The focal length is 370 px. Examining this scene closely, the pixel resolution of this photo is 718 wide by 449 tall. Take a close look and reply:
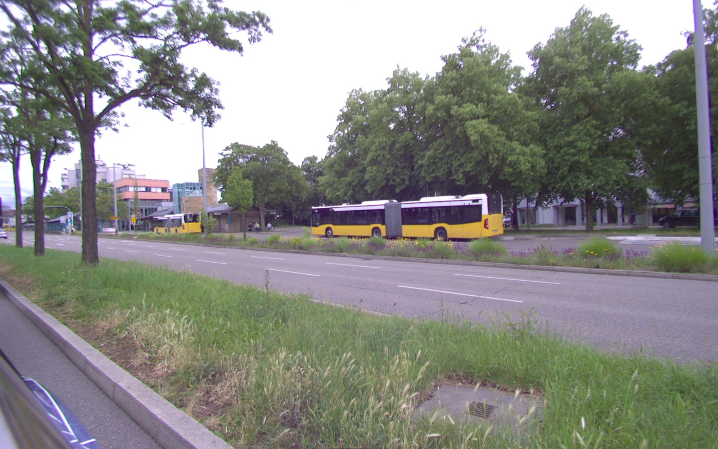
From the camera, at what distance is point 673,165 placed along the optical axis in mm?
25493

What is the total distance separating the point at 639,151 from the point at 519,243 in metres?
14.0

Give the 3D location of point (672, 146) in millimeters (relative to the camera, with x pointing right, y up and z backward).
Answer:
(21605, 5075, -25248)

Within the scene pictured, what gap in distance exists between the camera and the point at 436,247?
1618 centimetres

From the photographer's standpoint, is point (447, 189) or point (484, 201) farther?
point (447, 189)

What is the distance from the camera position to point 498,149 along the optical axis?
80.2 ft

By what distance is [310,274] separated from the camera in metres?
12.0

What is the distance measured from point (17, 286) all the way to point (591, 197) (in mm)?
32586

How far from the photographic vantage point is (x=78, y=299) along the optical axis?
6.62 meters

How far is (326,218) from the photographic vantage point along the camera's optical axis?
115 ft

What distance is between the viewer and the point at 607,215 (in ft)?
163

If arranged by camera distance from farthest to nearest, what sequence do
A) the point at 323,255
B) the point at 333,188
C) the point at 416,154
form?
1. the point at 333,188
2. the point at 416,154
3. the point at 323,255

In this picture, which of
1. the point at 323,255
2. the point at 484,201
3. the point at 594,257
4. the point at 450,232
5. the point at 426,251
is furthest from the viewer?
the point at 450,232

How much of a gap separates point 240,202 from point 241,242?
3208 mm

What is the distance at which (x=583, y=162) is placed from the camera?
25.1 metres

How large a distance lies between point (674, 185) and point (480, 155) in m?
14.9

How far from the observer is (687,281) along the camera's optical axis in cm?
953

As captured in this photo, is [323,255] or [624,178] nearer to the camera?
[323,255]

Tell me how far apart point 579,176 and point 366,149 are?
17.9 metres

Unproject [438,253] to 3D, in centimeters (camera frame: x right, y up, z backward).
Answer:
(364, -126, -1591)

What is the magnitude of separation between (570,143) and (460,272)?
19.1m

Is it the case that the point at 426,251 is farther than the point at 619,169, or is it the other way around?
the point at 619,169

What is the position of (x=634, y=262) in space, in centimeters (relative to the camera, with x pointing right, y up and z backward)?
(910, -125, -1209)
